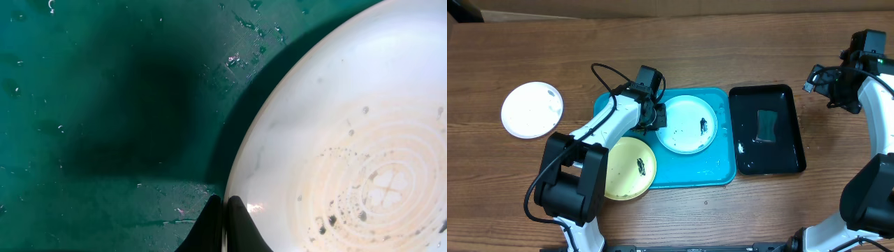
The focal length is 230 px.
For the fingers to point straight at the light blue plate at (350, 154), how much horizontal and vertical travel is needed? A rough figure will do.
=> Right by 6 cm, up by 1 cm.
